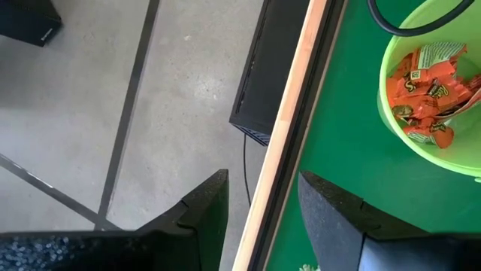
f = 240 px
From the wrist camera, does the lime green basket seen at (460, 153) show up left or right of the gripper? right
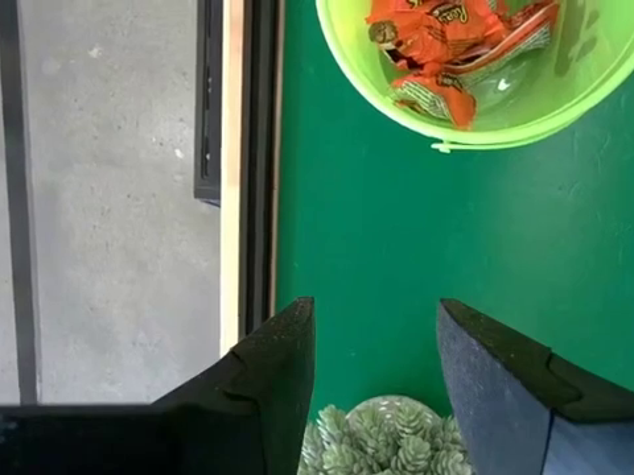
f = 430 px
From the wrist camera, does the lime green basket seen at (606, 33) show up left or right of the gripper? right
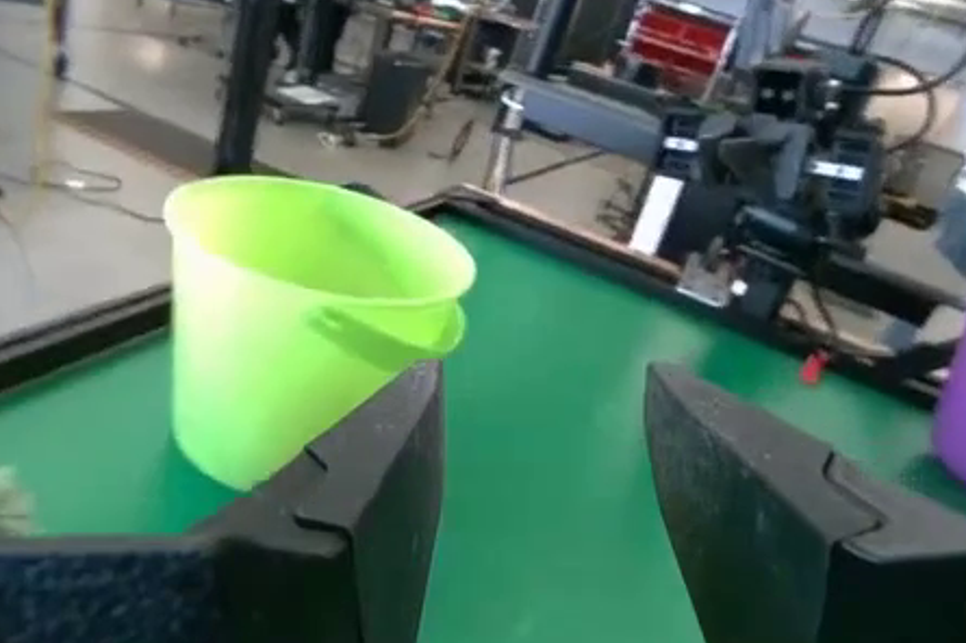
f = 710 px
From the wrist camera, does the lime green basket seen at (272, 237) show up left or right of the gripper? left
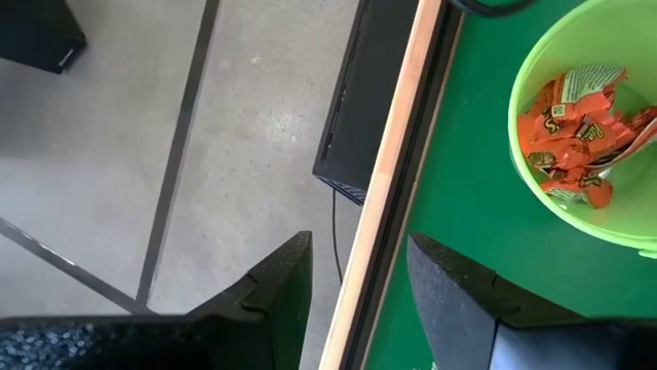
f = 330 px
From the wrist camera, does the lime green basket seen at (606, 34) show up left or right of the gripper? right
